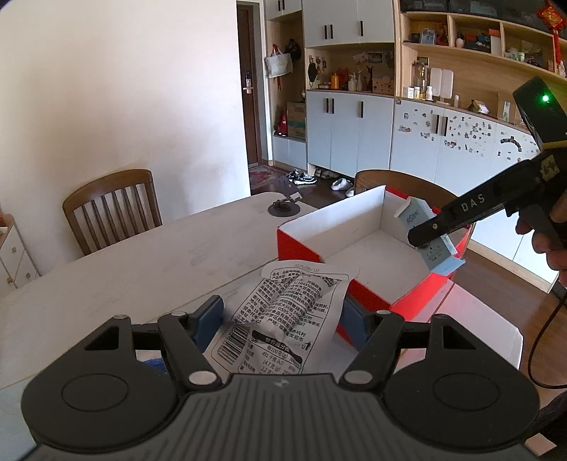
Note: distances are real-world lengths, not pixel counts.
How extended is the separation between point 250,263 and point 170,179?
0.93 m

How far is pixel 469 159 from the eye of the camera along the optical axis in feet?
4.67

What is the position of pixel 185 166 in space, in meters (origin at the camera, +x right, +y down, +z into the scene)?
(-0.472, -0.349, 1.238)

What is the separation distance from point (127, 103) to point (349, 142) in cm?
187.0

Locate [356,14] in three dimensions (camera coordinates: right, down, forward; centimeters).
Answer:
(62.9, -182.0, 153.1)

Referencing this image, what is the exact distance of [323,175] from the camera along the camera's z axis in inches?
110.20

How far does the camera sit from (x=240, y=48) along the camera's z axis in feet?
8.11

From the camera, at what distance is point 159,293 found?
43.3 centimetres

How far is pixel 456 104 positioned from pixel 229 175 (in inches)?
69.48

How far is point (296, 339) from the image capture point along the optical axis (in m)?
0.12

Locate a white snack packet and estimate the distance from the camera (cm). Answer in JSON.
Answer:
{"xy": [294, 312], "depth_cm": 13.1}

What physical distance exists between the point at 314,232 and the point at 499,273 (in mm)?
1839

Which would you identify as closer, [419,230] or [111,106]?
[419,230]

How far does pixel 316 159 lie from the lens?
105.06 inches

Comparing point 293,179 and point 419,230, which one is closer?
point 419,230

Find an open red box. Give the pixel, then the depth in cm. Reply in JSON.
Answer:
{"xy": [336, 220], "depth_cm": 47.0}

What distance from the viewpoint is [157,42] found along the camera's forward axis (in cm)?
84.8

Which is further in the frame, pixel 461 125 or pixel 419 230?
pixel 461 125

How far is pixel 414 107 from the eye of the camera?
1.61 m
